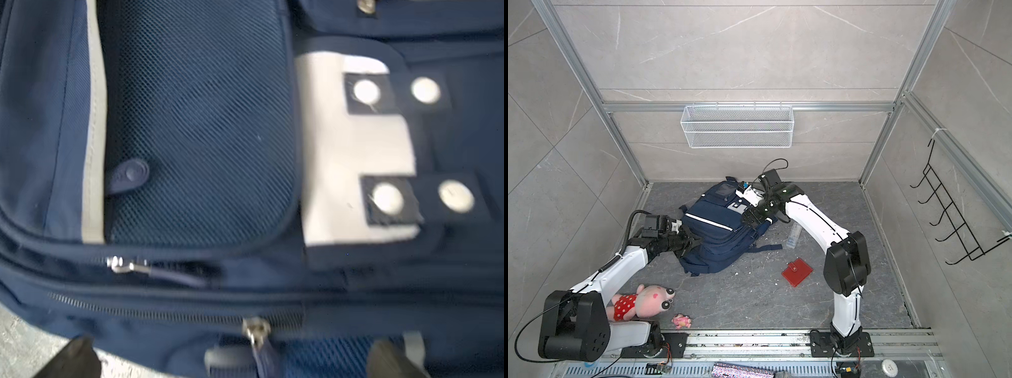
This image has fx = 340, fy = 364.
The forward offset of the long zip at x=167, y=311 from the gripper's fingertips along the tool axis is 5.2 cm.
In this image, the long zip at x=167, y=311 sits on the gripper's left.
